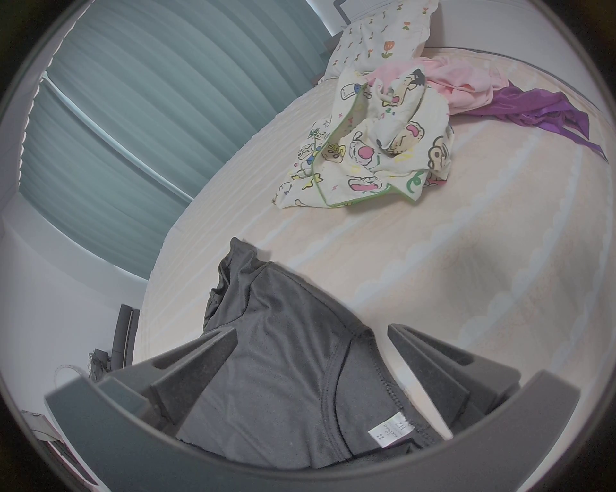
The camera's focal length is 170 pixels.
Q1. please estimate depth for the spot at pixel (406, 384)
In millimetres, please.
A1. 90

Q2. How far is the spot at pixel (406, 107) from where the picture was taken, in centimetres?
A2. 12

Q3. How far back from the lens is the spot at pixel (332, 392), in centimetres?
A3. 11

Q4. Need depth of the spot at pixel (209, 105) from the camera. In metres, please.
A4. 0.87

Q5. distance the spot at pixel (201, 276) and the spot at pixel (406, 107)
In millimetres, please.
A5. 470

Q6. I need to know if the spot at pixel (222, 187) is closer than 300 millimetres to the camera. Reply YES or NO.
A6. NO.

